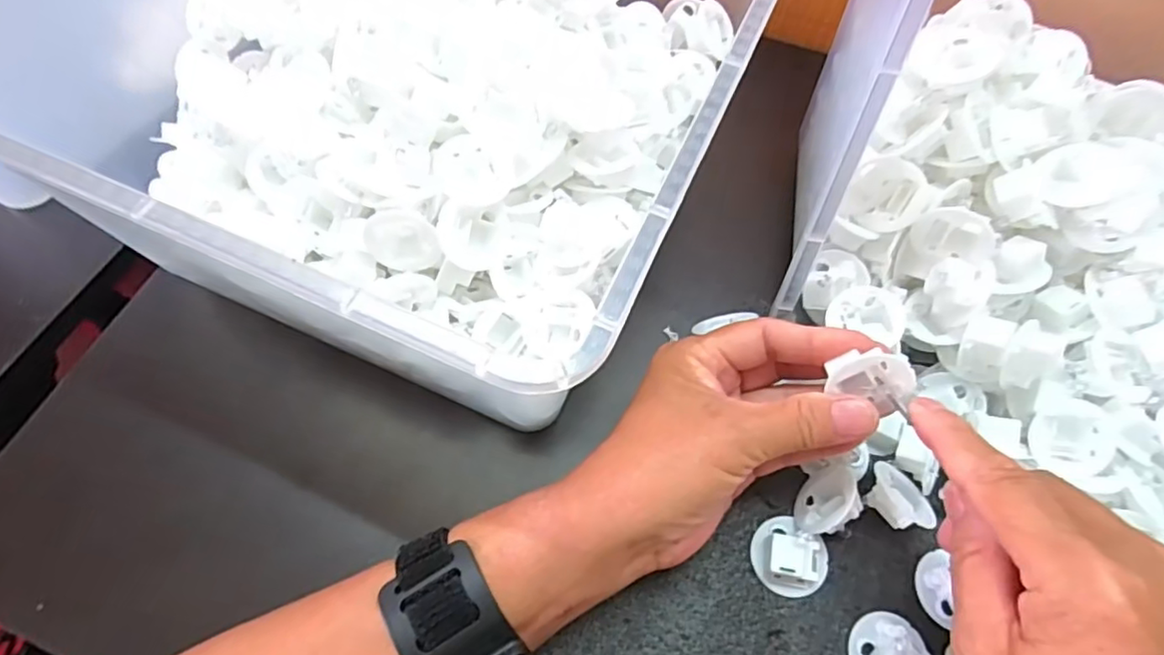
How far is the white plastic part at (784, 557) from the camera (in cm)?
27.0
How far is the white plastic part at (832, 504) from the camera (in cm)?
27.4
